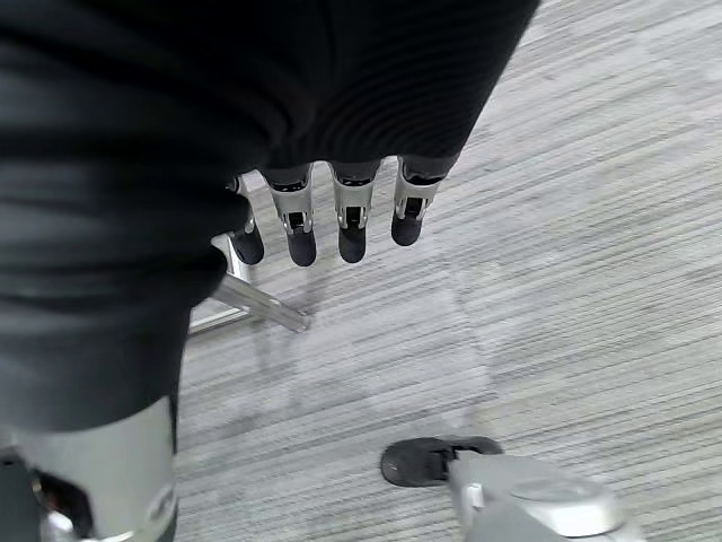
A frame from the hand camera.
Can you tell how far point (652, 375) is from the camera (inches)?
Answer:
20 in
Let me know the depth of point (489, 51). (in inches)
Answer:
2 in
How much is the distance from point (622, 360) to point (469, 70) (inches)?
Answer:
25 in
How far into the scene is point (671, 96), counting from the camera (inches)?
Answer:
24 in
